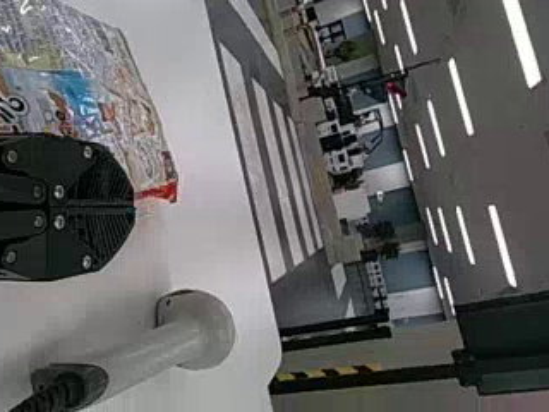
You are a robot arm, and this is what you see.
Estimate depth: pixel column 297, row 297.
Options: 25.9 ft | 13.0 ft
13.0 ft
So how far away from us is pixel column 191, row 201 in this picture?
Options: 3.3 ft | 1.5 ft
1.5 ft
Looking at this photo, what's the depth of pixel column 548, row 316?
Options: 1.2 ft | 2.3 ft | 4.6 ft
4.6 ft
